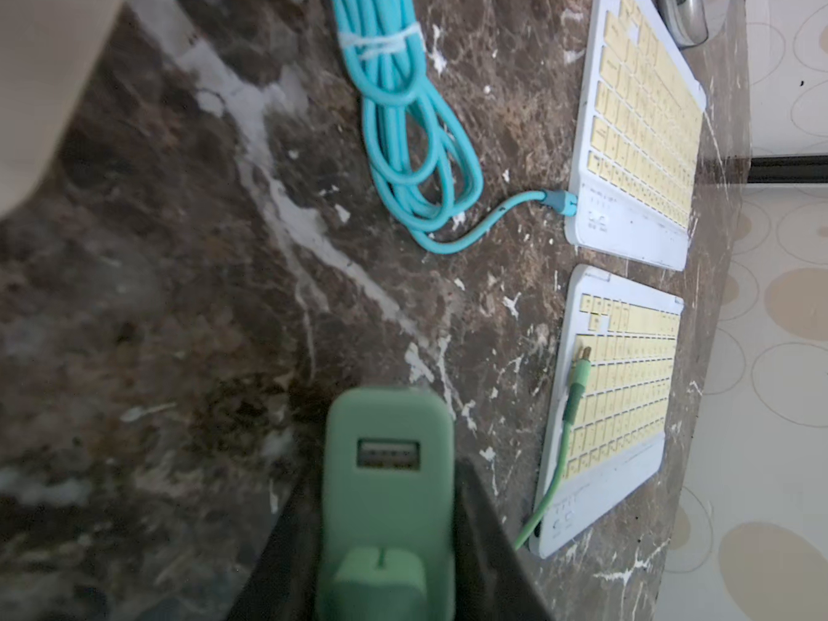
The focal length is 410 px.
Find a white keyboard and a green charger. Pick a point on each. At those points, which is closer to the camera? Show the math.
White keyboard: at (620, 318), depth: about 26.9 cm
Green charger: at (386, 500), depth: about 7.8 cm
Depths: 7.8 < 26.9
Closer to the camera: green charger
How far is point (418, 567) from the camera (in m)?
0.072
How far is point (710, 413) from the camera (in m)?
0.576
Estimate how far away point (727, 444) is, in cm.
54.9
